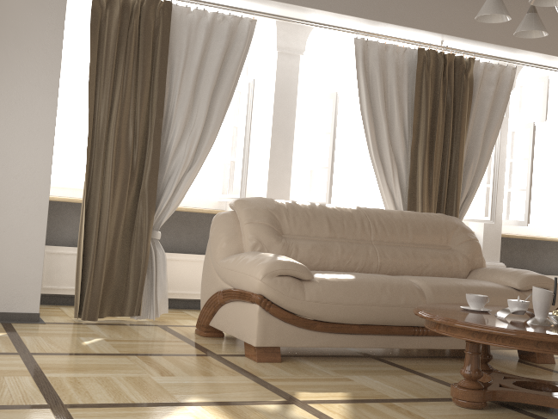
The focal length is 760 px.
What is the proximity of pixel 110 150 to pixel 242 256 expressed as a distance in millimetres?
1254

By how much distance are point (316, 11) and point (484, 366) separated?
9.38ft

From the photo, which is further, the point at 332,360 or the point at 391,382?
the point at 332,360

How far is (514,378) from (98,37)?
3.26 m

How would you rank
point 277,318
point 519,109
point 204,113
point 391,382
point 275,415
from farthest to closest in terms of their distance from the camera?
point 519,109
point 204,113
point 277,318
point 391,382
point 275,415

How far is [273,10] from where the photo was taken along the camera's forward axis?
5611mm

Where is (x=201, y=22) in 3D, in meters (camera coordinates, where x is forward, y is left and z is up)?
(5.32, 0.55, 1.32)

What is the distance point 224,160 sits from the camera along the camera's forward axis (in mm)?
6097

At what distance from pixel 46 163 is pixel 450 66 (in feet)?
10.8

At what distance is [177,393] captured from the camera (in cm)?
320

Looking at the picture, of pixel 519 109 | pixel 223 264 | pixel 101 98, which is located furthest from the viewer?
pixel 519 109

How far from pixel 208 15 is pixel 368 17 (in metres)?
1.22

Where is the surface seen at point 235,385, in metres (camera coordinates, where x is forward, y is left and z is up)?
(3.45, 0.20, -0.79)

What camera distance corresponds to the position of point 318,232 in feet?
16.0

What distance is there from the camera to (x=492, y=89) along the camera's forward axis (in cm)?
640

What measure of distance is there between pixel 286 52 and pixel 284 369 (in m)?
2.90

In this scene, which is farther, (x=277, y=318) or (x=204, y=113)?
(x=204, y=113)

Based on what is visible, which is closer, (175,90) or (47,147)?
(47,147)

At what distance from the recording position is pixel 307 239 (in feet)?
15.8

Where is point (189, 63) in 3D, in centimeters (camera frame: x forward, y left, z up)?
(528, 63, 102)

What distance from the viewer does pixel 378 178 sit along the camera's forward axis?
236 inches

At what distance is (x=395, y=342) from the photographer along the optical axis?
14.6 feet

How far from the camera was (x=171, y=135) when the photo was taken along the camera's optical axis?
5.26 m
